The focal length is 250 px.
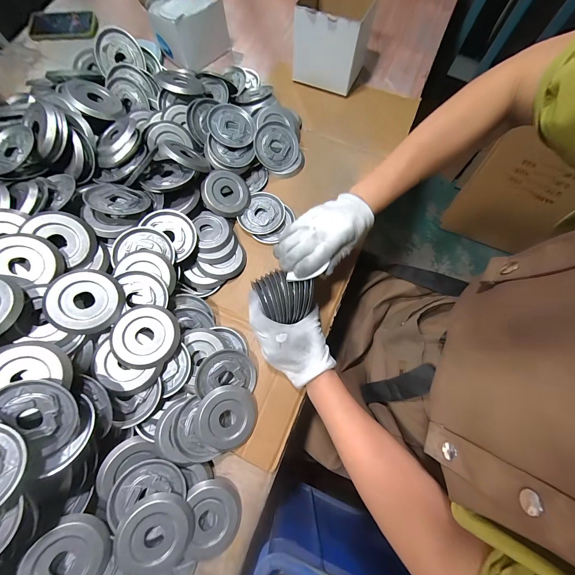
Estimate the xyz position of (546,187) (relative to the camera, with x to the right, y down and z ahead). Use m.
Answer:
(1.073, -0.413, 1.055)

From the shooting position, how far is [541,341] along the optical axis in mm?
177

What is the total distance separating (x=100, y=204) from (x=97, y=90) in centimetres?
25.2

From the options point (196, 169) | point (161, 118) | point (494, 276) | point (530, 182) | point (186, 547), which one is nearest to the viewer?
point (494, 276)

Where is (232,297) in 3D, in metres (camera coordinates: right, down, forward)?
(-0.093, 0.017, 0.429)

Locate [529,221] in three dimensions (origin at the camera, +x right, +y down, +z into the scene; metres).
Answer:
(1.091, -0.299, 1.147)

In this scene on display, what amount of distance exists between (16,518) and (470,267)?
1.55 meters

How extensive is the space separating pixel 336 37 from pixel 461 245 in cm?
115.1

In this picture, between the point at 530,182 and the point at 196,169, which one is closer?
the point at 196,169

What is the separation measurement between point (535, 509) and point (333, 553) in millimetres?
323

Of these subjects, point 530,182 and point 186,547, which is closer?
point 186,547

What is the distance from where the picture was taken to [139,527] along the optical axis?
307 millimetres

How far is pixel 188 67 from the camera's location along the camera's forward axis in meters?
0.62

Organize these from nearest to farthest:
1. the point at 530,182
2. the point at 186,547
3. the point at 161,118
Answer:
the point at 186,547
the point at 161,118
the point at 530,182

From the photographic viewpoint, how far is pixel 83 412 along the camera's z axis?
31.4 cm

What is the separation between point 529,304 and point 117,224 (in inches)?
19.45

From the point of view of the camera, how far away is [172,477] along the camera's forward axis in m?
0.33

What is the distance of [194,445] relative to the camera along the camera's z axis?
0.34 metres

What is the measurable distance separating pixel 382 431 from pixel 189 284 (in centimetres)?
34.5

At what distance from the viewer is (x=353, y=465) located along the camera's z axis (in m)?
0.29

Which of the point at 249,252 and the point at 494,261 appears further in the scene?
the point at 249,252

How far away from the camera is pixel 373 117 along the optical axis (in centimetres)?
54.9

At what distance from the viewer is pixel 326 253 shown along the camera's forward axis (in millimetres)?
349
